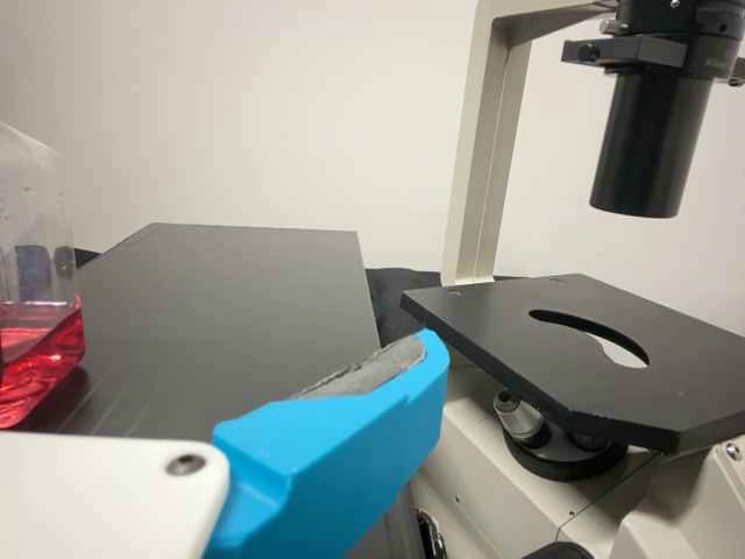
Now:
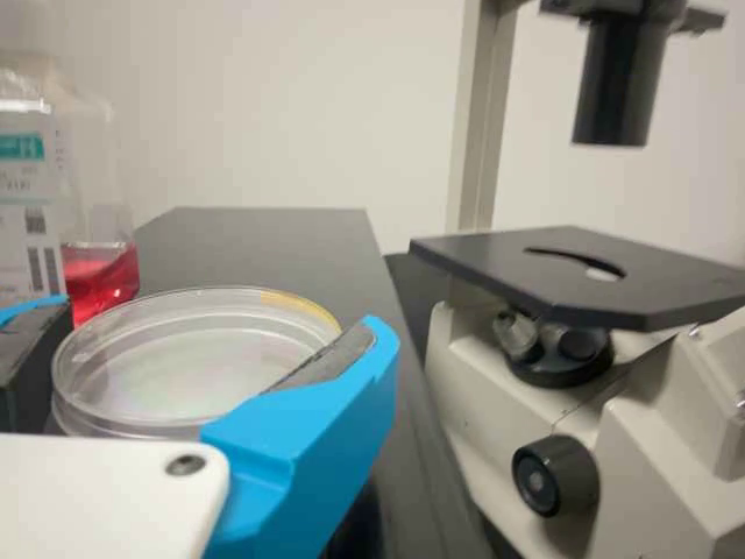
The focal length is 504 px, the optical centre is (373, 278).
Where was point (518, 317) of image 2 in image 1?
[523, 403]
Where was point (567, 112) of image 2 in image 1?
[572, 129]
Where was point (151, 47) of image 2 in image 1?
[136, 41]
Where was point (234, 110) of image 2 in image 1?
[223, 111]
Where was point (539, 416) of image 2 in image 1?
[542, 513]
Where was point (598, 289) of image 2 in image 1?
[621, 385]
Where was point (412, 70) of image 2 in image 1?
[412, 78]
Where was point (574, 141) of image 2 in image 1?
[593, 205]
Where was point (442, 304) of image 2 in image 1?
hidden
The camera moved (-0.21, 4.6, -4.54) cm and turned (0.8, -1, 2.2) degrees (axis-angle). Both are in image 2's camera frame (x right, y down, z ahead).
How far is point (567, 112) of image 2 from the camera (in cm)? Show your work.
In image 1: (572, 129)
Lens distortion: small
With the camera's turn undone = (572, 129) rotated by (-0.8, 1, -2.2) degrees = (576, 128)
Disparity in y = 128 − 112 = 16 px
Pixels from centre = 128 − 278 = -150 px
Depth = (focal length × move down − pixels from centre × move ahead) / disparity = (504 × 4.6 − (-150) × (-4.54)) / 16 = (2318.4 − 681) / 16 = 1637.4 / 16 = 102.3 cm
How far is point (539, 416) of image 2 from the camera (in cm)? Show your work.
In image 1: (542, 513)
Lens distortion: small
With the camera's turn undone = (542, 513) rotated by (-0.8, 1, -2.2) degrees = (562, 516)
Disparity in y = 516 − 416 = 100 px
Pixels from centre = 516 − 278 = 238 px
Depth = (focal length × move down − pixels from centre × move ahead) / disparity = (504 × 4.6 − 238 × (-4.54)) / 100 = (2318.4 − (-1080.52)) / 100 = 3398.92 / 100 = 34.0 cm
